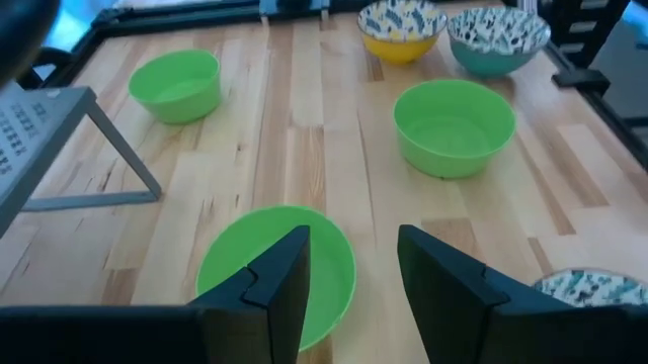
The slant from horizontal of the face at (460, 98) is 76°.
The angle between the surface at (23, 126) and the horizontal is 1°.
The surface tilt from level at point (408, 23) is 49°.
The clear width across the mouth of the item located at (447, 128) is 11.2 centimetres.
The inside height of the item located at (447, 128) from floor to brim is 4.4 centimetres.
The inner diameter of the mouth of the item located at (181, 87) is 11.1 centimetres.
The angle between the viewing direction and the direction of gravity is 39°.
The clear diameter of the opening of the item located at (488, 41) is 11.5 centimetres.
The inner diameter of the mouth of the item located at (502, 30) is 11.3 centimetres.
